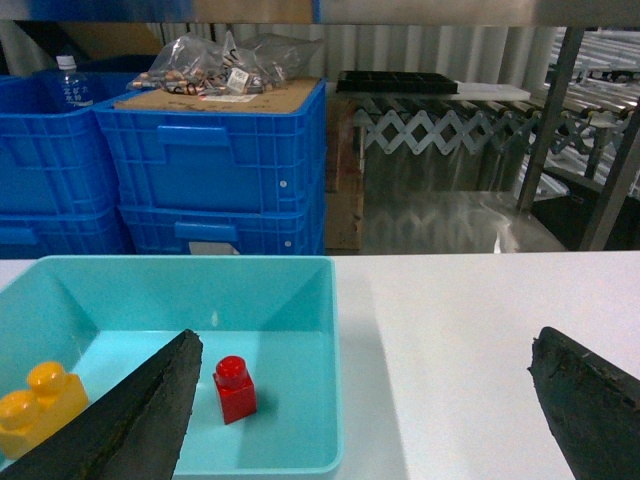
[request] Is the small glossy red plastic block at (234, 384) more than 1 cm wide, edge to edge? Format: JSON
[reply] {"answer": true}
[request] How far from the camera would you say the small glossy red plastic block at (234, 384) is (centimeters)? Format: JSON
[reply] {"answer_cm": 35.3}
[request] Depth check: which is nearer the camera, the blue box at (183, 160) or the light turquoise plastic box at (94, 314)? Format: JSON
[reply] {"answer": "light turquoise plastic box"}
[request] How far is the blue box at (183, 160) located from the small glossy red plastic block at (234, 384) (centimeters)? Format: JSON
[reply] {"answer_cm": 39.4}
